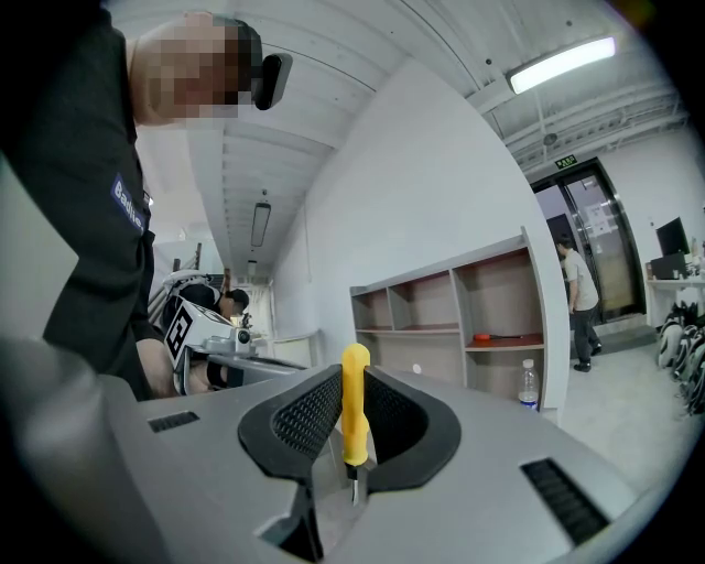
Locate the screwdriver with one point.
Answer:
[355, 407]

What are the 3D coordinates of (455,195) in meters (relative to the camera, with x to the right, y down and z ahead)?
(0.415, -0.364, 0.570)

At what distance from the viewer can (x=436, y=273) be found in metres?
0.562

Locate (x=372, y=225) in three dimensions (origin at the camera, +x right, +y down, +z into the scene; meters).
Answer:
(0.116, -0.365, 0.986)

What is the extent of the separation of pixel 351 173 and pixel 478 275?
1142mm

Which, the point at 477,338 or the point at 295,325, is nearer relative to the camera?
the point at 477,338

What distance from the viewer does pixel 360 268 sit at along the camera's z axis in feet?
3.590

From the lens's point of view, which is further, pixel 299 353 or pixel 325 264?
pixel 325 264

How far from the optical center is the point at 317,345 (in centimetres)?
170.0

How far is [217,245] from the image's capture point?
2.392m

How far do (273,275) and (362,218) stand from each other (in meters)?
3.276

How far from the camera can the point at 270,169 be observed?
149.9 centimetres

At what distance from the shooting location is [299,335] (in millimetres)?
1168

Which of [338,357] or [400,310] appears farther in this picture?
[338,357]

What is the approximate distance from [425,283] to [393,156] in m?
0.751

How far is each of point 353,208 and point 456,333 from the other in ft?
3.355

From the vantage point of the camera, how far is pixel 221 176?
1358 mm

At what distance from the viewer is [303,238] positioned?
6.569 feet
